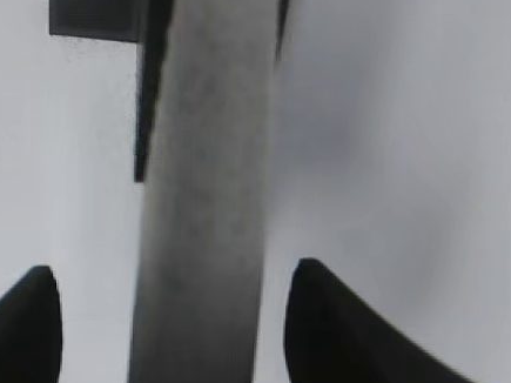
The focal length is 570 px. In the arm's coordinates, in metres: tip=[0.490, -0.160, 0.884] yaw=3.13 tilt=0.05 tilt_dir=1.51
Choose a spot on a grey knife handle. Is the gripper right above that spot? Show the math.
Grey knife handle: pixel (197, 222)
Spot straight below the gripper: (177, 310)
Gap right in the image ≈ 0.002 m
Gap up in the image ≈ 0.041 m
Image right, in the arm's axes = (cos(yaw), sin(yaw)) = (cos(3.13), sin(3.13)) = (-1.000, 0.012)
Image up, in the arm's axes = (-sin(yaw), cos(yaw)) = (-0.012, -1.000)
Move = gap right * image right + gap up * image up = 0.002 * (-1.000, 0.012) + 0.041 * (-0.012, -1.000) = (-0.002, -0.041) m
New position = tip + move = (0.490, -0.160) + (-0.002, -0.041) = (0.488, -0.201) m
Length of the move = sqrt((-0.002)^2 + (-0.041)^2) = 0.041 m
Lined up (within 0.02 m)? 0.041 >= 0.02, so no
